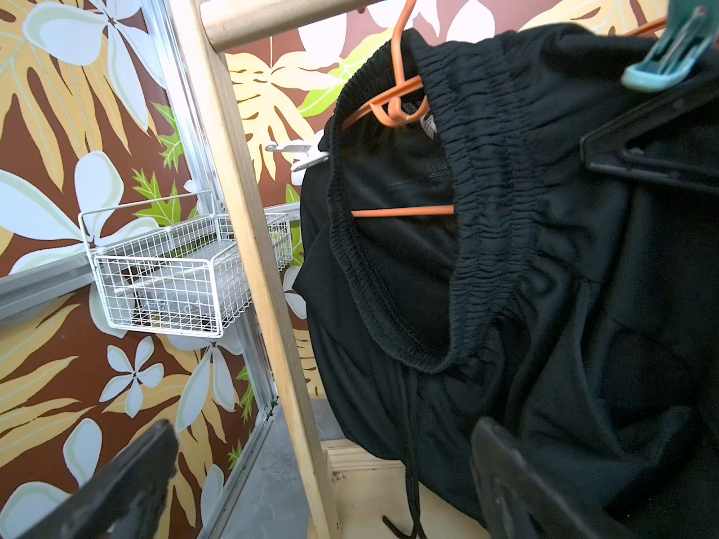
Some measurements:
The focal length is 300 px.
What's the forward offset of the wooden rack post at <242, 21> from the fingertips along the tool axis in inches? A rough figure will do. Approx. 8 inches.
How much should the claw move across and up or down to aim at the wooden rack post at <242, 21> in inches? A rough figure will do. 2 inches left, 5 inches up.
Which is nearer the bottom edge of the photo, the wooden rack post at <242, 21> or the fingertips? The fingertips.
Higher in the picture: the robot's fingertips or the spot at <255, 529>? The robot's fingertips.
